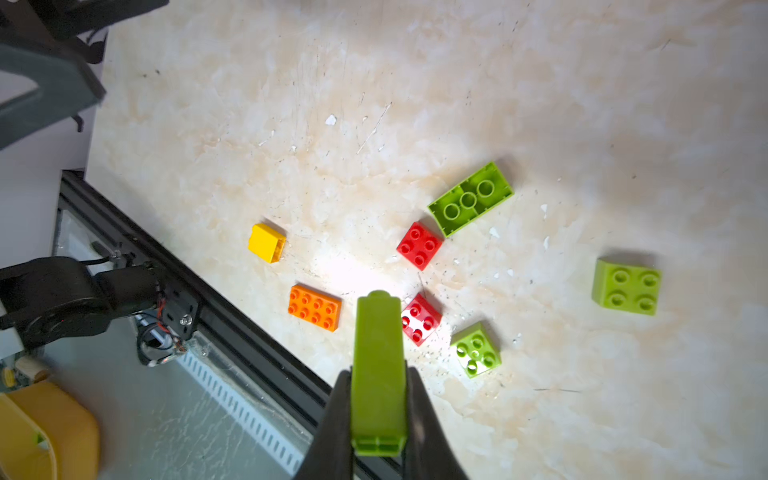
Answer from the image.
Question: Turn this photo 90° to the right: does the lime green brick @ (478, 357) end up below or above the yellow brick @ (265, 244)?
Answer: Below.

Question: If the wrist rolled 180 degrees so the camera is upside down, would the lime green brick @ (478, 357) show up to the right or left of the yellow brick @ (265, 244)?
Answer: Left.

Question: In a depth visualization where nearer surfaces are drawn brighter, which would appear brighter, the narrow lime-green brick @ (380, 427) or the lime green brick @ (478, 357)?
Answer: The narrow lime-green brick.

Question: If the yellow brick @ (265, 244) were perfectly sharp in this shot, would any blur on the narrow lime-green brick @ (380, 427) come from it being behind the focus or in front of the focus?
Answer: In front of the focus.

